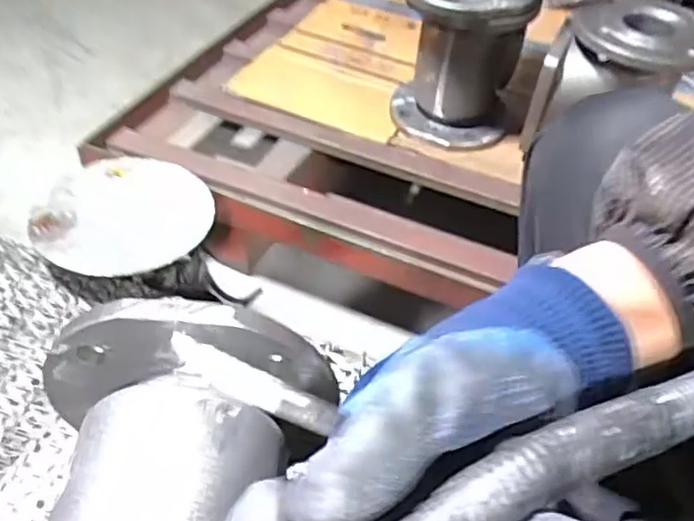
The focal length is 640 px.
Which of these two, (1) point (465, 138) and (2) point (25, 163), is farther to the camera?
(2) point (25, 163)

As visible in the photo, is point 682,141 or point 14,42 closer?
point 682,141

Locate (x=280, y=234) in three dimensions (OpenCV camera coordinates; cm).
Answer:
(-8.2, -3.2, 79.4)

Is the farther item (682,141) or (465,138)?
(465,138)

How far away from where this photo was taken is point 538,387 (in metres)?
0.23

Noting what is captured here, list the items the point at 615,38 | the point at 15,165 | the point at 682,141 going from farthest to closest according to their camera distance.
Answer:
the point at 15,165
the point at 615,38
the point at 682,141

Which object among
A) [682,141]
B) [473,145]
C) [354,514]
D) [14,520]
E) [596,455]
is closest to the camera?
[354,514]

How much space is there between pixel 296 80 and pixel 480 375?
3.042ft

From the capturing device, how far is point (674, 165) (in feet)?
0.95

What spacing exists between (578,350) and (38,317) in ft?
1.61

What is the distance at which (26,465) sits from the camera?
0.48 m

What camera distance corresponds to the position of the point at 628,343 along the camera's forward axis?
0.869 ft

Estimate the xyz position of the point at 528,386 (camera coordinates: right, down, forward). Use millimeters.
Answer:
(65, 45, 229)

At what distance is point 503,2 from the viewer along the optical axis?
79.0 centimetres

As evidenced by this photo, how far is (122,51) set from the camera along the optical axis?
1.34 m

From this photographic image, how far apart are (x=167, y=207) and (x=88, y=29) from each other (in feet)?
2.75

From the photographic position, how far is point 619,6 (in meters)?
0.82

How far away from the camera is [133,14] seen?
133.9cm

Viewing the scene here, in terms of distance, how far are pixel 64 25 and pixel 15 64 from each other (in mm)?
144

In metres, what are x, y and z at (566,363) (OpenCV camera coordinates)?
(0.085, 0.040, 0.248)

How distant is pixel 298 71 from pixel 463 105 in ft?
1.01

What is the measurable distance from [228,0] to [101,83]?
1.361 feet

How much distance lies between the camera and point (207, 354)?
0.36 metres
